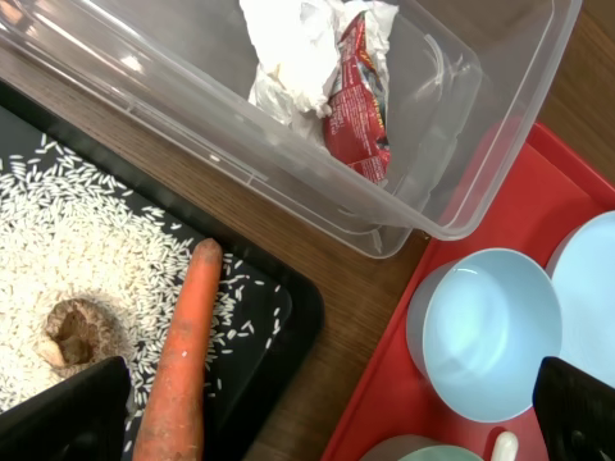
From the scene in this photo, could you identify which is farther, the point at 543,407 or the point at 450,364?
the point at 450,364

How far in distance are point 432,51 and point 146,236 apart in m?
0.25

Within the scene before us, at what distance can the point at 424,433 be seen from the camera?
31.0 centimetres

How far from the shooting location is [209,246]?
0.852ft

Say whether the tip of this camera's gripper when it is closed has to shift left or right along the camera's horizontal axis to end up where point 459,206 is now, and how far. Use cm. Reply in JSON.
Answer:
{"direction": "right", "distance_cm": 7.6}

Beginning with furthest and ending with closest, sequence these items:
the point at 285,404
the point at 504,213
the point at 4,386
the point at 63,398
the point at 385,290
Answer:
the point at 504,213
the point at 385,290
the point at 285,404
the point at 4,386
the point at 63,398

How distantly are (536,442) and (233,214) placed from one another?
0.32 m

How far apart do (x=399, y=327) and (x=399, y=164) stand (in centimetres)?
12.3

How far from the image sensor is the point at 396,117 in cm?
31.3

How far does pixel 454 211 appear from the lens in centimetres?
21.9

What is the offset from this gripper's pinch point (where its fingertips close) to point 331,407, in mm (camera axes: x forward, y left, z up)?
(200, -11, -93)

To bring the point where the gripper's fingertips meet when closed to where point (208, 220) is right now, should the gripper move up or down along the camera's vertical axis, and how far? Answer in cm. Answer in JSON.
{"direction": "up", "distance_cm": 4.0}

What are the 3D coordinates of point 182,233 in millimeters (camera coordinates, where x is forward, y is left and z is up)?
(269, 78, -2)

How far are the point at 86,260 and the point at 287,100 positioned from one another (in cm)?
15.1

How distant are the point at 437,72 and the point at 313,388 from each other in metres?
0.26

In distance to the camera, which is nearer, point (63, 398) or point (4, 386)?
point (63, 398)

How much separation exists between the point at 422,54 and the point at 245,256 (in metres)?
0.21

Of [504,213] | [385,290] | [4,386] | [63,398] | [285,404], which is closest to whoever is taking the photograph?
[63,398]

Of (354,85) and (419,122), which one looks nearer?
(354,85)

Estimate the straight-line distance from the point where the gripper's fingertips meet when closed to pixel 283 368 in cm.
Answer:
18.2

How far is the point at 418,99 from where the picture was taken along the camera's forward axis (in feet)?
1.05

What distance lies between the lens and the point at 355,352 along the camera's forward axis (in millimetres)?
302

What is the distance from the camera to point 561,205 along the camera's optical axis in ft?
1.17

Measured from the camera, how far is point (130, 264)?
0.851 feet

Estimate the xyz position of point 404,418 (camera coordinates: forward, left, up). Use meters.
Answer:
(0.306, -0.073, -0.141)

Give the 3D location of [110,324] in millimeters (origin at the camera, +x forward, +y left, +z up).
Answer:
(248, 113, -55)

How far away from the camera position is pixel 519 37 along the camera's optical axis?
0.865 ft
